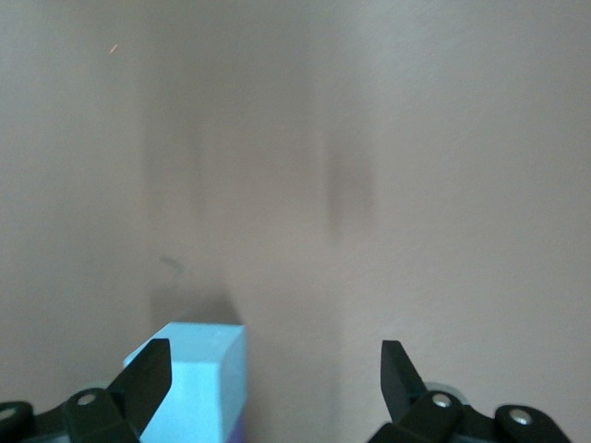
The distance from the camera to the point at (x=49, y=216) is 27.3 centimetres.
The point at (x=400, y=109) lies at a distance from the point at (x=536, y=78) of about 8.7 centimetres.
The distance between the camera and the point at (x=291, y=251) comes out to 25.6 centimetres.
